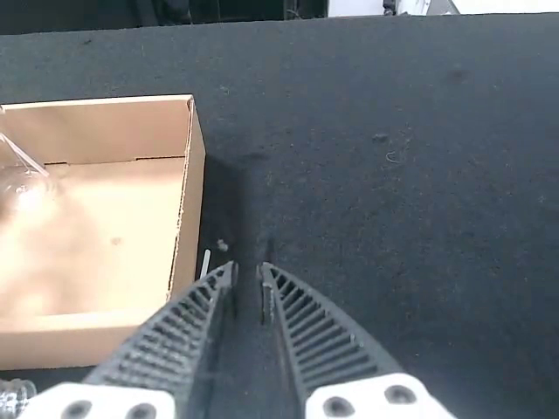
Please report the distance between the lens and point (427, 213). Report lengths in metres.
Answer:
Roughly 0.280 m from the viewpoint.
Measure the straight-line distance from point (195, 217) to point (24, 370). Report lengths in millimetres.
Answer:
approx 134 mm
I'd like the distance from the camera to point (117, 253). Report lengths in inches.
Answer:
The camera is 11.1 in from point (117, 253).
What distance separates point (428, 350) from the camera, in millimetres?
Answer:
226 mm or so.
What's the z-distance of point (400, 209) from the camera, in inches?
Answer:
11.2 in or so.
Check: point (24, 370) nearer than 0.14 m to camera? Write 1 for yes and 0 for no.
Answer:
0
